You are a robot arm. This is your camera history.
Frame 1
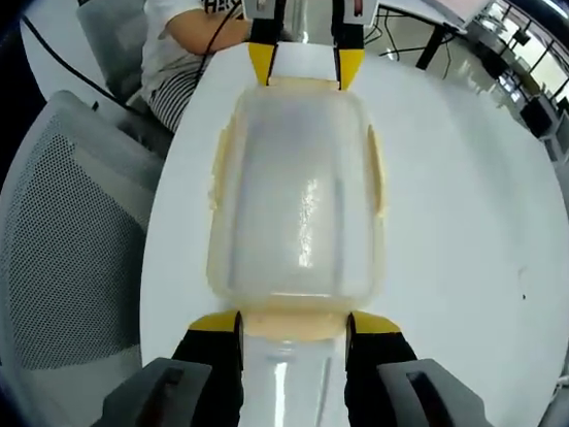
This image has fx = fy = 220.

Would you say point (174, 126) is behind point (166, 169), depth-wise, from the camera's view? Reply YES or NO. YES.
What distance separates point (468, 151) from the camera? The depth is 276 millimeters.
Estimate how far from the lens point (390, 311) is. Somewhere near 195 millimeters.
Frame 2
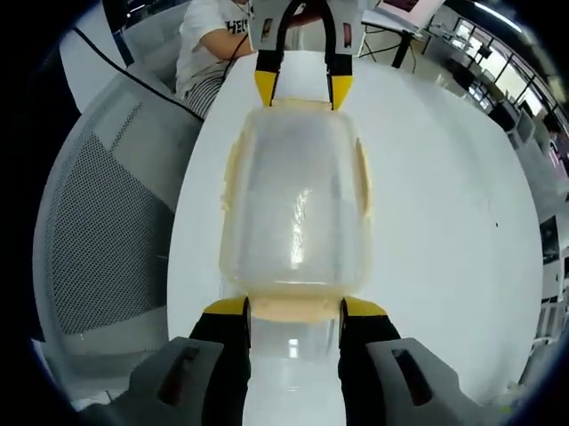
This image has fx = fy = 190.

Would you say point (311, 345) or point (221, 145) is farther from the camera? I'd go with point (221, 145).
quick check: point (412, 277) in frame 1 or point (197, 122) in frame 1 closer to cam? Closer: point (412, 277) in frame 1
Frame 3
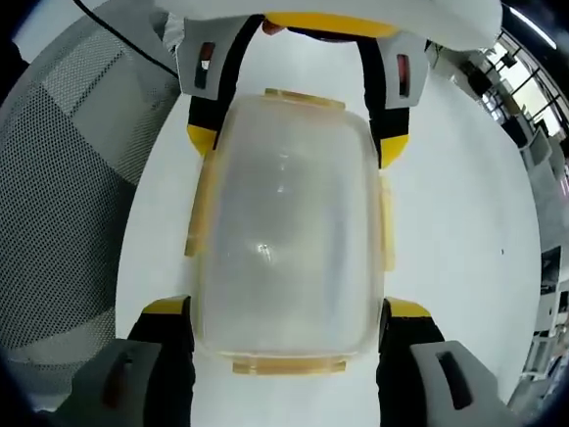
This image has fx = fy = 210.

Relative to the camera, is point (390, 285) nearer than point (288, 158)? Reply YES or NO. NO.
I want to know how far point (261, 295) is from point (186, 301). I get 54 millimeters.
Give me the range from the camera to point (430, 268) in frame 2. Maybe 199 millimeters.
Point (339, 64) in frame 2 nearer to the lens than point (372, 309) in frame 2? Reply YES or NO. NO.
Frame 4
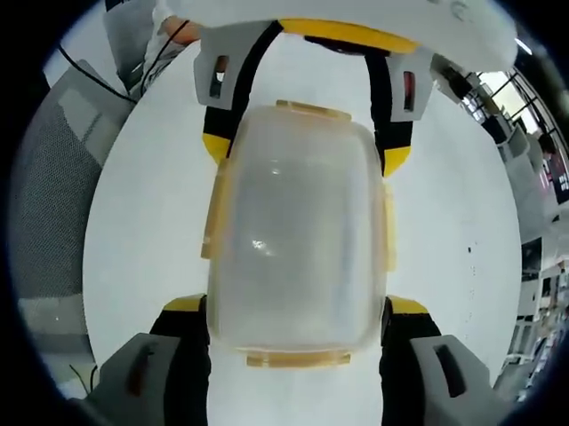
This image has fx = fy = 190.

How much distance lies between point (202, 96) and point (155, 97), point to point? I get 249 millimeters.
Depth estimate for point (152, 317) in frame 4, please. Looks like 136 millimeters.
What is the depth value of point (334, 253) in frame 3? Its depth is about 148 millimeters.
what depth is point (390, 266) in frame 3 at Roughly 191 millimeters.
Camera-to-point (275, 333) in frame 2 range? Looks like 177 millimeters.
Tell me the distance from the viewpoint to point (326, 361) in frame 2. It's 166 millimeters away.
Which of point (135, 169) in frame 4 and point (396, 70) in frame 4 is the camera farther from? It's point (135, 169) in frame 4.
